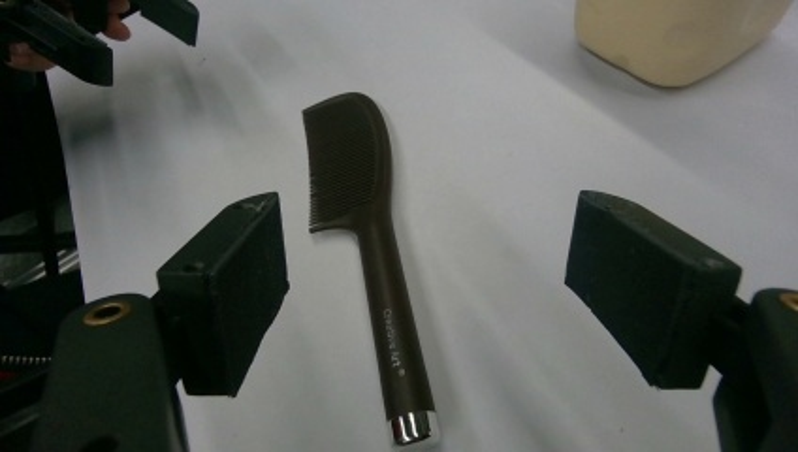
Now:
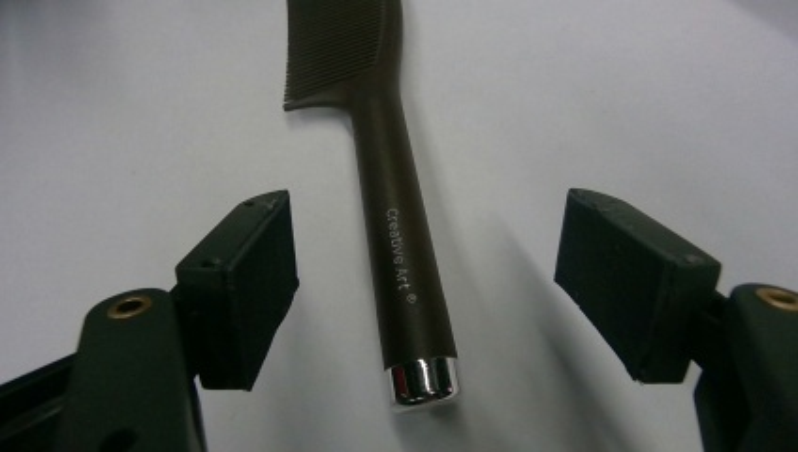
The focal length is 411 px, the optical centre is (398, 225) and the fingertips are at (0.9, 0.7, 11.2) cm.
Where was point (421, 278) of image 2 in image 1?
[408, 357]
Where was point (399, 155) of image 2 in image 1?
[392, 268]
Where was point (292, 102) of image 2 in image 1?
[315, 226]
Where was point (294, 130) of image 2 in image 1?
[318, 245]
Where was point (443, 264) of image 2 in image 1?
[424, 345]
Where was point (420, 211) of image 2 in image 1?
[408, 310]
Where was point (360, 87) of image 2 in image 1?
[362, 214]
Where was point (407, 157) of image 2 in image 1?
[398, 268]
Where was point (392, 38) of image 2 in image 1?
[384, 172]
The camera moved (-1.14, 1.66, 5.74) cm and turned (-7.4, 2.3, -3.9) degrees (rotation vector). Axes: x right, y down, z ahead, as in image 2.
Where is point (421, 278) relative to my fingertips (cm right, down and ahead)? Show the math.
Same point in image 1: (408, 357)
Lens distortion: small
Corrected for the turn = (408, 357) rotated by (7.4, -2.3, 3.9) degrees = (384, 300)
Shift in x = 384 - 421 = -37 px
Pixels from centre = 384 - 398 = -14 px
Depth = (focal length · move right - pixels from centre · move ahead) / shift = (411 · (-1.14) - (-14) · 5.74) / (-37) = (-468.54 - (-80.36)) / (-37) = -388.18 / (-37) = 10.5 cm
Right of the camera = (x - centre x) · depth / focal length = (421 - 398) · 10.5 / 411 = 0.6 cm
Down from the camera = (y - centre y) · depth / focal length = (278 - 225) · 10.5 / 411 = 1.4 cm
From the fingertips = (right, down, depth) - fingertips = (0.6, 1.4, 10.5) - (0.9, 0.7, 11.2) = (-0.3, 0.7, -0.7) cm
If I closed now, would that point be between the fingertips? yes
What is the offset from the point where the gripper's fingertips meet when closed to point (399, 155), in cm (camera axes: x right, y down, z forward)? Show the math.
Same point in image 1: (392, 268)
Lens distortion: small
Corrected for the turn = (392, 268) rotated by (7.4, -2.3, 3.9) degrees = (374, 214)
Shift in y = 214 - 155 = 59 px
Pixels from centre = 214 - 225 = -11 px
Depth = (focal length · move down - pixels from centre · move ahead) / shift = (411 · 1.66 - (-11) · 5.74) / 59 = (682.26 - (-63.14)) / 59 = 745.4 / 59 = 12.6 cm
Right of the camera = (x - centre x) · depth / focal length = (399 - 398) · 12.6 / 411 = 0.0 cm
Down from the camera = (y - centre y) · depth / focal length = (155 - 225) · 12.6 / 411 = -2.1 cm
From the fingertips = (right, down, depth) - fingertips = (0.0, -2.1, 12.6) - (0.9, 0.7, 11.2) = (-0.9, -2.8, 1.4) cm
If I closed now, would that point be between the fingertips? no
